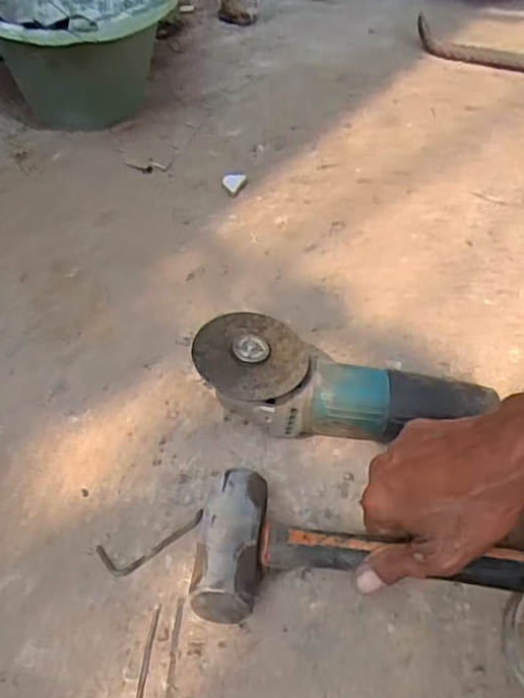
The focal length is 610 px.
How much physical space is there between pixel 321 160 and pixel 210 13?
43.8 cm

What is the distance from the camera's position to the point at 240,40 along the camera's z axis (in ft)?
3.34

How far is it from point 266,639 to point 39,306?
40.0 centimetres

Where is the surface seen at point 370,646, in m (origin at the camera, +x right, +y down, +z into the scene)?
(0.080, 0.222, 0.456)

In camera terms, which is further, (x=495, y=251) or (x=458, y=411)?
(x=495, y=251)

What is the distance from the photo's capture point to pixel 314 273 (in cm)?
69.3

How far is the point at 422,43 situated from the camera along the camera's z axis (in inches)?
40.95

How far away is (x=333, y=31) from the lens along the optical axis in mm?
1068

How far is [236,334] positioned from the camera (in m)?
0.52

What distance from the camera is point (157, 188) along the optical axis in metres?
0.77

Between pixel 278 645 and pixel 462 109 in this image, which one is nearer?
pixel 278 645

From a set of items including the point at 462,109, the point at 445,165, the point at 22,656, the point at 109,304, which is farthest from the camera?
the point at 462,109

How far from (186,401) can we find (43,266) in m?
0.24

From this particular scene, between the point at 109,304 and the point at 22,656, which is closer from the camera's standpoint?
the point at 22,656

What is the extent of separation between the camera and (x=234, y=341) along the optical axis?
508 millimetres

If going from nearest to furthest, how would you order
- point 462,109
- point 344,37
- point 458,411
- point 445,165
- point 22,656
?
point 22,656 → point 458,411 → point 445,165 → point 462,109 → point 344,37

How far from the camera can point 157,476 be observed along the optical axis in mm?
525

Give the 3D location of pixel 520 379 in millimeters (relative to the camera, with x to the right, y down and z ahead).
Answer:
(256, 31, 622)

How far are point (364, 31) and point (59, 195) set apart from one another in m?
0.64

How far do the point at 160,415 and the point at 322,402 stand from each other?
0.15 meters

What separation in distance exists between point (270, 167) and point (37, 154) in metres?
0.31

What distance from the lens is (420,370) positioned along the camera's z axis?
0.62 m

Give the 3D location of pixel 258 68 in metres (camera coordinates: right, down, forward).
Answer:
(-0.007, -0.433, 0.961)
